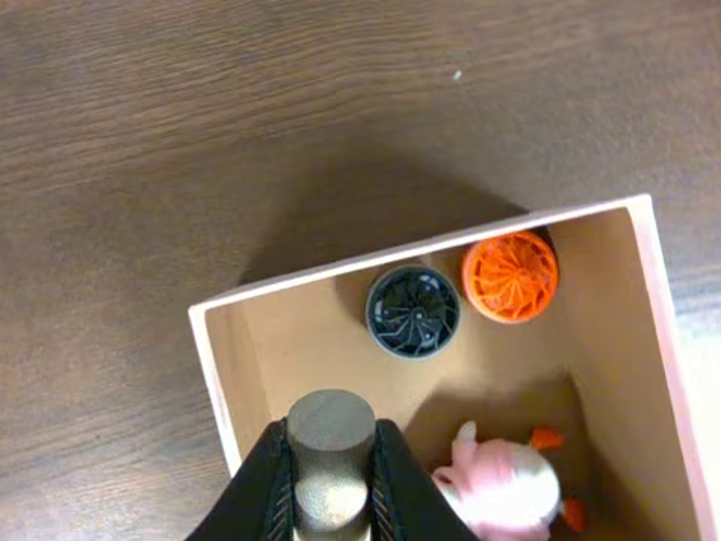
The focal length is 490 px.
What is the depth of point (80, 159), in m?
0.286
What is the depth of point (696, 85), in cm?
29.5
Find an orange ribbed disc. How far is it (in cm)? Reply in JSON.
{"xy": [508, 262], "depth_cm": 26.9}
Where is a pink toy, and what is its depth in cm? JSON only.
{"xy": [498, 484], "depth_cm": 25.6}
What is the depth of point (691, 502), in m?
0.201
